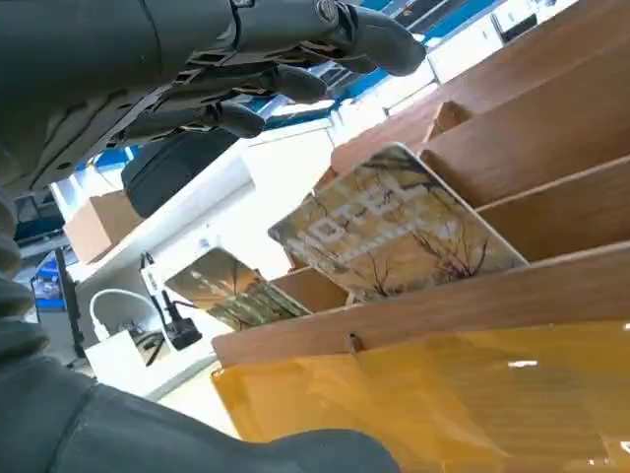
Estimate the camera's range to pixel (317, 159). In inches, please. I'd say 28.0 in.
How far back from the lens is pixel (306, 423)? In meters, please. The depth is 0.175 m.
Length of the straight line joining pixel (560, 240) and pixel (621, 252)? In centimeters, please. Close to 3.4 cm.
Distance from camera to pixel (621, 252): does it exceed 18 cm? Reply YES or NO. NO
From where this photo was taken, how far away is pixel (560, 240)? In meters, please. Depth: 0.117 m.
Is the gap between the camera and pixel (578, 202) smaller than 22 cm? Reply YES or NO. YES
